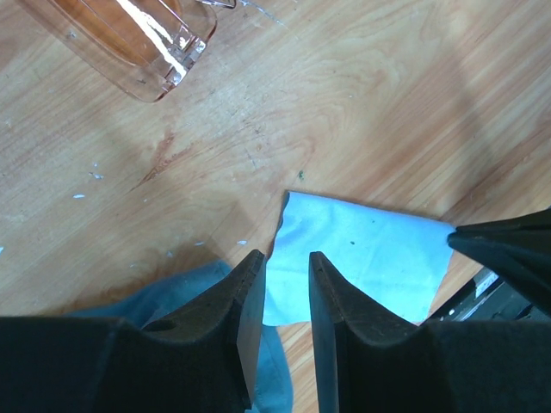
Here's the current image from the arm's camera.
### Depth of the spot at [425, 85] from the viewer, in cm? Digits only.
19.7

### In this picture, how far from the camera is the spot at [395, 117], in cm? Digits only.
19.6

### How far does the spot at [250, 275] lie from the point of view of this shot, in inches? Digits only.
4.4

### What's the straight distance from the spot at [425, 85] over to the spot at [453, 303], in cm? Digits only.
16.4

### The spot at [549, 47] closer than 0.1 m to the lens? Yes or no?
no

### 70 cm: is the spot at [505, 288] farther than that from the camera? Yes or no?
no

